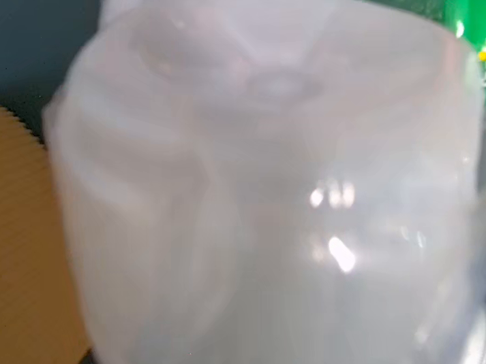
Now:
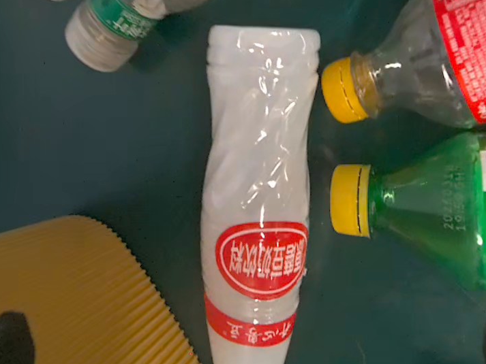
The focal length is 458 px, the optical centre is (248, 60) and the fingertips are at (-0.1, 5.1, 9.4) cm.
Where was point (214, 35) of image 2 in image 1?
out of view
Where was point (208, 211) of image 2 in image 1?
[103, 28]
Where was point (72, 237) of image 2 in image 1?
out of view
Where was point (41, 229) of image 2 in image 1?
out of view
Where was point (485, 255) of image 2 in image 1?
[467, 49]
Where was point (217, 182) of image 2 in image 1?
out of view
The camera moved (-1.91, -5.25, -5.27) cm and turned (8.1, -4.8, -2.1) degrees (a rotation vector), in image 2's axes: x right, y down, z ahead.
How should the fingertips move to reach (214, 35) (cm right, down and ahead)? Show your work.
In image 1: out of view, so can't triangulate
Estimated depth: about 21.4 cm
Right of the camera = (x - centre x) * depth / focal length = (214 - 248) * 21.4 / 458 = -1.6 cm
Down from the camera = (y - centre y) * depth / focal length = (35 - 60) * 21.4 / 458 = -1.2 cm
From the fingertips = (right, down, depth) - fingertips = (-1.6, -1.2, 21.4) - (-0.1, 5.1, 9.4) = (-1.5, -6.3, 12.0) cm
Between the fingers? no
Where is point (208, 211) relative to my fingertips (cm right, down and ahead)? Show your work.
In image 1: (103, 28)
Lens distortion: small, but non-square pixels can throw off triangulation
Estimated depth: about 21.8 cm
Right of the camera: about -1.9 cm
Down from the camera: about 6.7 cm
From the fingertips = (right, down, depth) - fingertips = (-1.9, 6.7, 21.8) - (-0.1, 5.1, 9.4) = (-1.8, 1.6, 12.4) cm
Between the fingers? no
